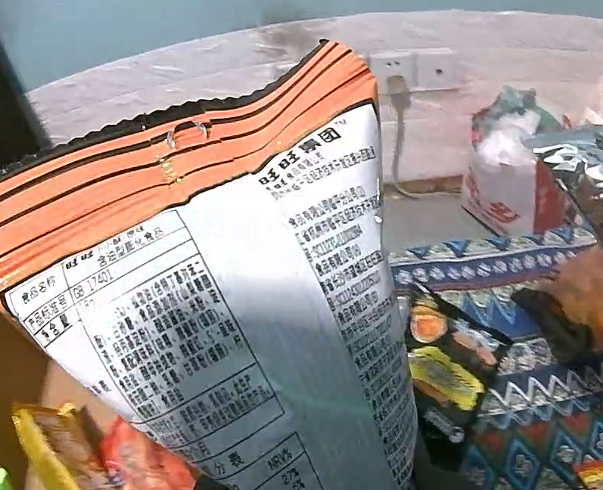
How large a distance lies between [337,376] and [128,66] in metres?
0.86

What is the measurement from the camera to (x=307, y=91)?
91mm

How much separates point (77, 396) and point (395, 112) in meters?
0.74

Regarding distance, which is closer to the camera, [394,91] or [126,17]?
[126,17]

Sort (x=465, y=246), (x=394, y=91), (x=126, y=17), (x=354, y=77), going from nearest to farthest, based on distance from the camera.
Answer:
(x=354, y=77)
(x=465, y=246)
(x=126, y=17)
(x=394, y=91)

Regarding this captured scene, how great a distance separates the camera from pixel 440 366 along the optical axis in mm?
287

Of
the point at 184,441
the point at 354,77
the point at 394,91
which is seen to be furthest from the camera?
the point at 394,91

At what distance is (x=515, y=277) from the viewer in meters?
0.36

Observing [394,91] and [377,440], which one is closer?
[377,440]

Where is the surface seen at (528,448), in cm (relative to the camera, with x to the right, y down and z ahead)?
(15.8, 13.7, 27.1)

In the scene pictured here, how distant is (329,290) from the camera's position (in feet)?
0.25

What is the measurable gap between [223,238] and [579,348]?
27.5cm

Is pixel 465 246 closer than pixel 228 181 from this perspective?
No

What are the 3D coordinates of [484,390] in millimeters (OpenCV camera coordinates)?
(125, 97, 289)

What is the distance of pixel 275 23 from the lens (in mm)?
742

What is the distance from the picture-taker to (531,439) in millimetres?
276

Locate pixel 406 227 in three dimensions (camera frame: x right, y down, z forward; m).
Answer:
(0.213, -0.037, 0.934)

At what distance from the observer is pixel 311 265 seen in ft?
0.24

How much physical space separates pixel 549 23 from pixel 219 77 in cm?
61.5

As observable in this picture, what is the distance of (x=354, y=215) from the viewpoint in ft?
0.26

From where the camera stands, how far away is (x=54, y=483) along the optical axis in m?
0.23

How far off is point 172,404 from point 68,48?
89.1cm
